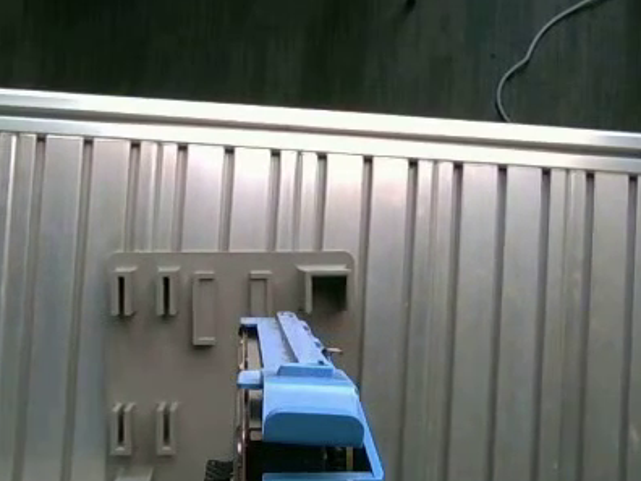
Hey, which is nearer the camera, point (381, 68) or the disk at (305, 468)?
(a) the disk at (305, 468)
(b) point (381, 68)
(a)
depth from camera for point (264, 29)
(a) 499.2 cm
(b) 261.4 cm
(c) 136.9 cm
(c)
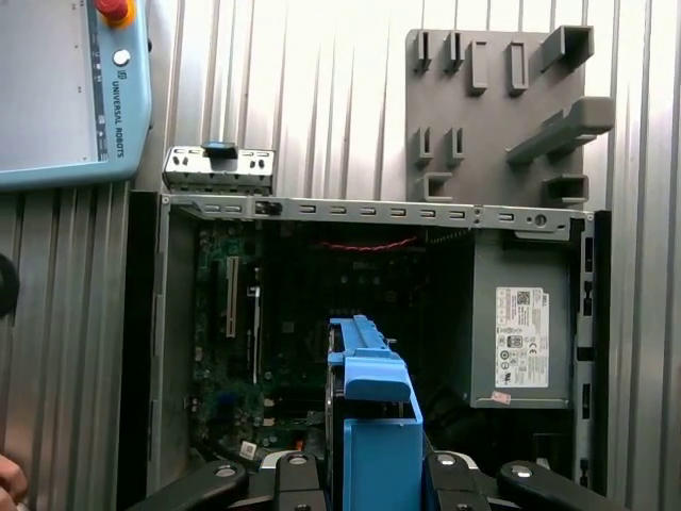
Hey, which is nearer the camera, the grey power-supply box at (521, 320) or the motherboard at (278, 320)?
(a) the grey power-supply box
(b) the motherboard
(a)
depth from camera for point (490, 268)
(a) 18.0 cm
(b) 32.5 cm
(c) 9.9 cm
(b)
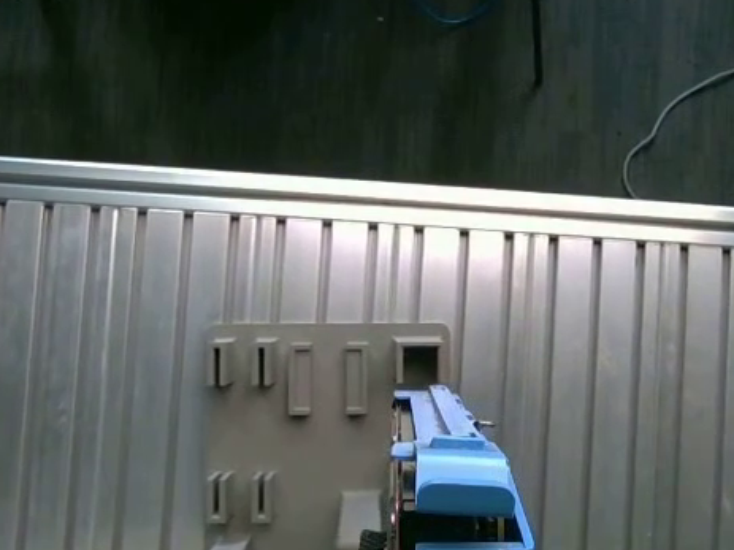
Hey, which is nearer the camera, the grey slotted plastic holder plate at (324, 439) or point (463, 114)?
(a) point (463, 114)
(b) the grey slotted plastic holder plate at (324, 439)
(b)
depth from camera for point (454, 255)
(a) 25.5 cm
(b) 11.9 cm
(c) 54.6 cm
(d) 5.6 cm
(c)
